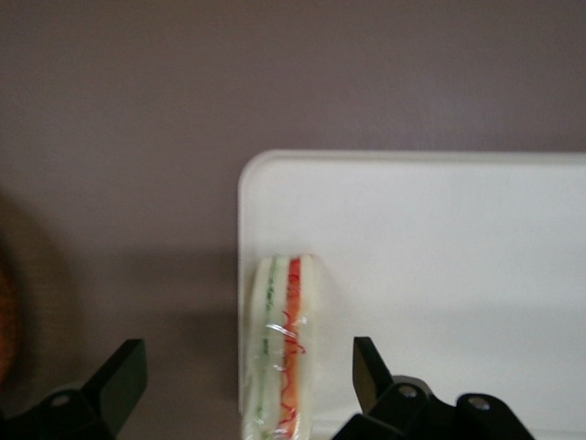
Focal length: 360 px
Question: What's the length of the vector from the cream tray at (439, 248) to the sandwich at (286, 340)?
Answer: 6.2 inches

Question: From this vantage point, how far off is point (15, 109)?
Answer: 12.8 inches

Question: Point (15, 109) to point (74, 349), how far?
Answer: 9.1 inches

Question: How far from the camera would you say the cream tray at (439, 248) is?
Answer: 12.3 inches

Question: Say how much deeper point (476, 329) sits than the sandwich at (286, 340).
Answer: 2.0 inches

